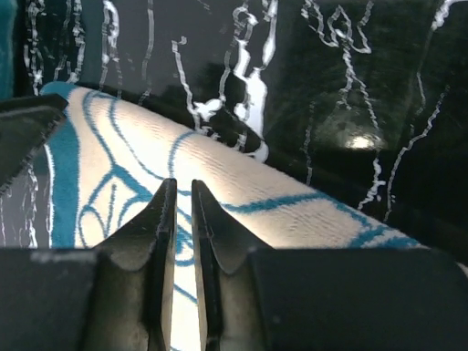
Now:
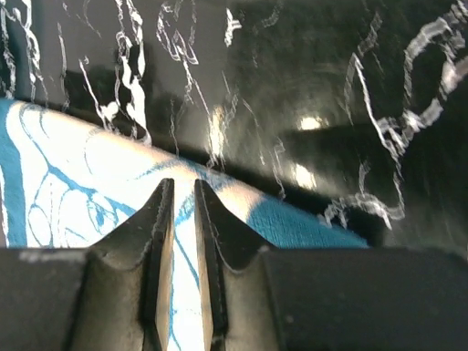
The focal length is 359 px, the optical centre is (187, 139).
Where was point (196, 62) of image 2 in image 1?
[367, 50]
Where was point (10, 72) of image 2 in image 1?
[78, 51]
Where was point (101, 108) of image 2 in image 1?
[196, 104]
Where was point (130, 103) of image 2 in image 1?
[243, 104]
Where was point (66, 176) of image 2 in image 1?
[135, 180]
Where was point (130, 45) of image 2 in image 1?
[253, 22]
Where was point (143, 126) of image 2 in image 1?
[258, 133]
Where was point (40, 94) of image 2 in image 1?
[112, 79]
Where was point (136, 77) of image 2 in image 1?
[257, 68]
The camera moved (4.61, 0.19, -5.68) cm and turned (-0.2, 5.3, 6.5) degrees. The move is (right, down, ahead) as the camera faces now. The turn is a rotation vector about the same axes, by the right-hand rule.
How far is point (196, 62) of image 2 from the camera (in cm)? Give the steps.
In image 1: (367, 50)
Lens distortion: small
Without the rotation = (367, 50) rotated by (0.2, -5.3, -6.5) degrees = (317, 35)
Parallax in x = 317 − 196 = 121 px
Pixels from centre = 317 − 187 = 130 px
Depth = (focal length × move right − pixels from centre × move ahead) ÷ parallax = (359 × 4.61 − 130 × (-5.68)) ÷ 121 = (1654.99 − (-738.4)) ÷ 121 = 2393.39 ÷ 121 = 19.8 cm
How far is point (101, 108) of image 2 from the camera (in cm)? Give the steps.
In image 1: (196, 104)
Lens distortion: small
Without the rotation = (196, 104) rotated by (0.2, -5.3, -6.5) degrees = (159, 104)
Parallax in x = 159 − 101 = 58 px
Pixels from centre = 159 − 187 = -28 px
Depth = (focal length × move right − pixels from centre × move ahead) ÷ parallax = (359 × 4.61 − (-28) × (-5.68)) ÷ 58 = (1654.99 − 159.04) ÷ 58 = 1495.95 ÷ 58 = 25.8 cm
